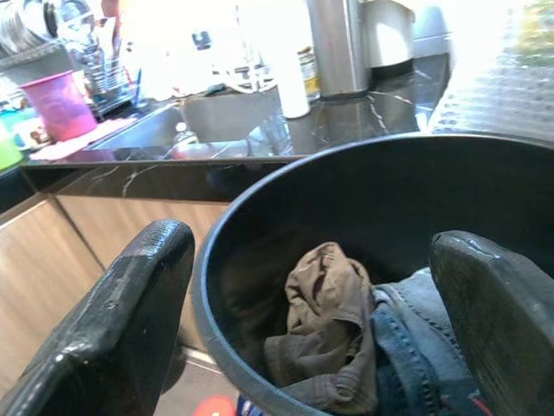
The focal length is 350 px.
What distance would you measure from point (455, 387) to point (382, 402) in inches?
2.39

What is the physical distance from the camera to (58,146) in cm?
102.6

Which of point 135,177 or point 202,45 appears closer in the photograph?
point 135,177

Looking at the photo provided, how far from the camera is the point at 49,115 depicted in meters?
1.025

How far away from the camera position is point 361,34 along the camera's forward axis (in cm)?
71.9

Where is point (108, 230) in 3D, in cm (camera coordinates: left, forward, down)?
(48.4, 96.0, 6.2)

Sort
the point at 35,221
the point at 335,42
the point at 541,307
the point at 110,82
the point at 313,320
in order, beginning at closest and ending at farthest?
the point at 541,307
the point at 313,320
the point at 335,42
the point at 35,221
the point at 110,82

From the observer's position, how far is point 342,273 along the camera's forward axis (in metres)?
0.350

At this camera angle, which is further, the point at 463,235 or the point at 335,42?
the point at 335,42

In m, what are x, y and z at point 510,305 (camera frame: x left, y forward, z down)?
(-0.044, 0.066, 0.019)

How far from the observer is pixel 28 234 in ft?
3.046

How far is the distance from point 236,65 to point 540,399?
114.8cm

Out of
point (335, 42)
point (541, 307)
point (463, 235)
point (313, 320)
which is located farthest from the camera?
point (335, 42)

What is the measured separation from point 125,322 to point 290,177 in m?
0.272

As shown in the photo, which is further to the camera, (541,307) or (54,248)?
(54,248)

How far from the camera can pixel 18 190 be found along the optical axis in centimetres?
96.8

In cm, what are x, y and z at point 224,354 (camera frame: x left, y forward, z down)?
(2.9, 17.5, 7.4)

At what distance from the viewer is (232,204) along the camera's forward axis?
295 mm

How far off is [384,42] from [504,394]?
81.1 centimetres

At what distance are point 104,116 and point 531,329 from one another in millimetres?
1358

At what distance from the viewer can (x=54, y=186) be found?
959 mm

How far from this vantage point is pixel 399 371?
290mm

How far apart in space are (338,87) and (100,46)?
2.933ft
